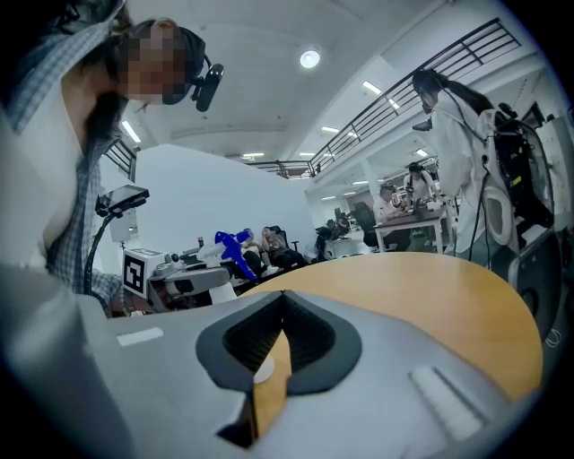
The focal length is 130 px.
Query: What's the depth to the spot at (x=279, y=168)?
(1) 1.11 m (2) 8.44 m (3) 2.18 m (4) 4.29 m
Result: (4)
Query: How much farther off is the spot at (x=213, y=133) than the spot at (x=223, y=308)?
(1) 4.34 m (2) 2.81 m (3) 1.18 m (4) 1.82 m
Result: (2)
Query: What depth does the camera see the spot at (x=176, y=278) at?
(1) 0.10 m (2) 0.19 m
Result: (2)
